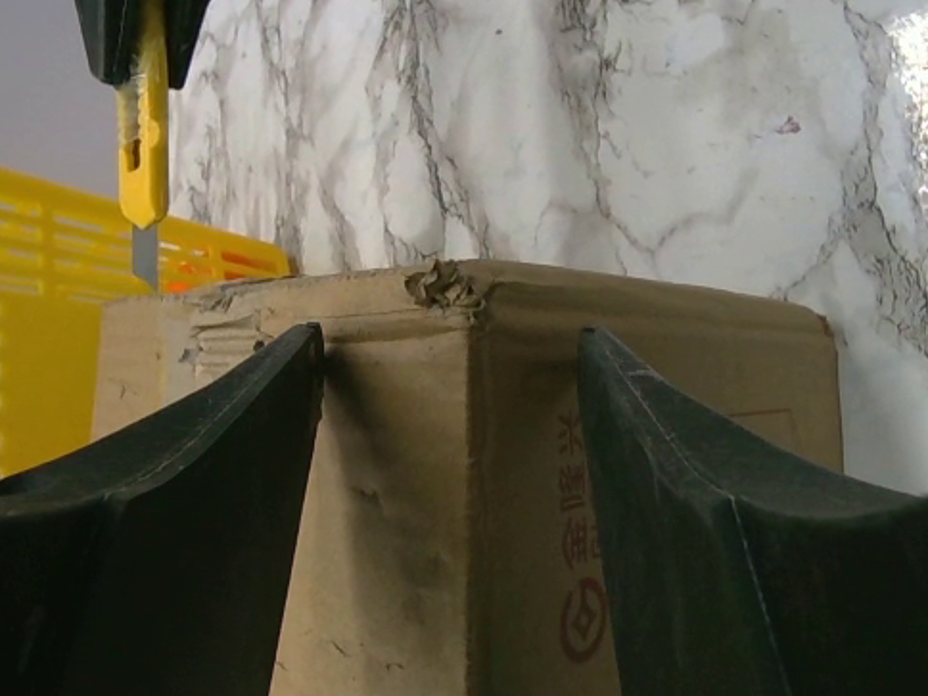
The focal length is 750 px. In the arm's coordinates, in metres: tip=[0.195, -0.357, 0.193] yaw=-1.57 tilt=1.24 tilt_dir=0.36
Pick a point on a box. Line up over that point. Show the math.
Box: pixel (447, 580)
Spot straight below the gripper: (448, 343)
Error right in the picture ≈ 0.012 m
Error up in the picture ≈ -0.041 m
Picture right, in the arm's axes = (cos(yaw), sin(yaw)) = (cos(-1.57), sin(-1.57)) = (0.001, -1.000)
Picture up, in the arm's axes = (-sin(yaw), cos(yaw)) = (1.000, 0.001)
Move = error right * picture right + error up * picture up = 0.012 * (0.001, -1.000) + (-0.041) * (1.000, 0.001) = (-0.041, -0.012) m
Target = tip + move = (0.195, -0.357) + (-0.041, -0.012) = (0.154, -0.369) m
Distance to move = sqrt((-0.041)^2 + (-0.012)^2) = 0.043 m
Lined up before moving (within 0.02 m)? 0.043 >= 0.02, so no
